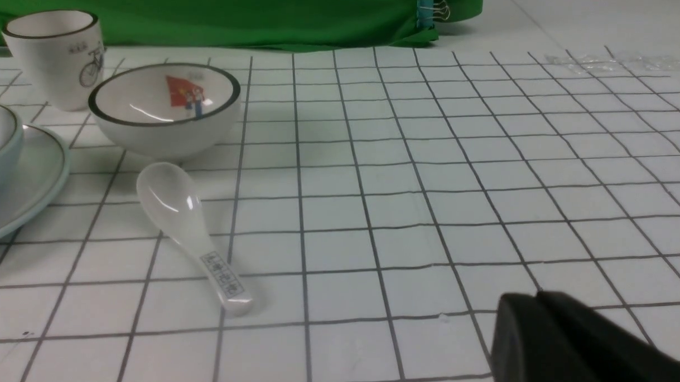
1. Give me the depth of the surface at (406, 138).
Around 47.1 cm
2. Give me the depth of the surface at (32, 207).
Around 33.2 cm
3. Give me the depth of the surface at (162, 49).
Around 64.9 cm
